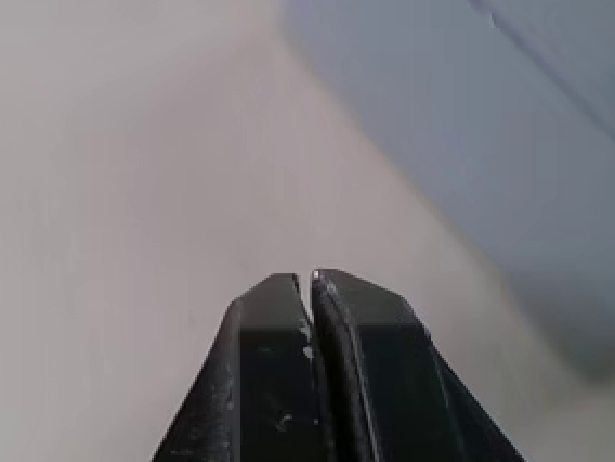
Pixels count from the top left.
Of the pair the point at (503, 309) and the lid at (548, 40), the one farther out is the point at (503, 309).
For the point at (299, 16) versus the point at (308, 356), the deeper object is the point at (299, 16).
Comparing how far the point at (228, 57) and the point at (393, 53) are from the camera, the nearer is the point at (393, 53).
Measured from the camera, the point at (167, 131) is 12.6 centimetres away.
